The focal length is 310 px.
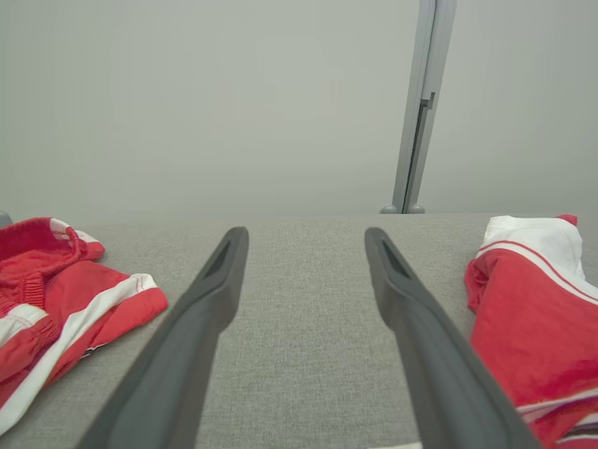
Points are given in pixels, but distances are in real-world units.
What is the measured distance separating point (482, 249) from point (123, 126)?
697mm

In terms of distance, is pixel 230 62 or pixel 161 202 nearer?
pixel 230 62

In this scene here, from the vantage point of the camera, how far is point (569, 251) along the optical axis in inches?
10.20

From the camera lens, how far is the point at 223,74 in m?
0.598

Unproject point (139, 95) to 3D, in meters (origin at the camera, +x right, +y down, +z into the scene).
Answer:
(-0.321, -0.261, 0.618)

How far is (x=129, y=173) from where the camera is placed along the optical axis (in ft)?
2.300

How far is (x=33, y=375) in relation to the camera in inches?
7.80

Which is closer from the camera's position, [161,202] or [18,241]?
[18,241]

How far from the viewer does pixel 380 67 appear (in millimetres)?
586

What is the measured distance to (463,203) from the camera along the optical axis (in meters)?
0.733

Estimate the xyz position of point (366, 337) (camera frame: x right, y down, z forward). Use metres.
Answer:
(0.053, 0.088, 0.237)

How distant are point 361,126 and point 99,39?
0.535 metres

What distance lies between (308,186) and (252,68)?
0.273 metres

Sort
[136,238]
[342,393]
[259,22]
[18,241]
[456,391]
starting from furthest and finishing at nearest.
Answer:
[259,22], [136,238], [18,241], [342,393], [456,391]

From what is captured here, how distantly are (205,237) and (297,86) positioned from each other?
0.381 metres

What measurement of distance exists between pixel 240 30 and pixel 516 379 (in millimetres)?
644

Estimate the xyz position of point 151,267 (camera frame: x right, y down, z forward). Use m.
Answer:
(-0.157, 0.046, 0.332)

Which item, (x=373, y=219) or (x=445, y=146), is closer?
(x=373, y=219)

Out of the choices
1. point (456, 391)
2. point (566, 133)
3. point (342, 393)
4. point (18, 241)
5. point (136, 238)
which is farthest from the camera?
point (566, 133)

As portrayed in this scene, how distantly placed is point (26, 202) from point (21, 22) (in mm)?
400

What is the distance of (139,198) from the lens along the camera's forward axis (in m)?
0.731

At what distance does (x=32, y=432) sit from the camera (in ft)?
0.612

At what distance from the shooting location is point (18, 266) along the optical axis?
270mm
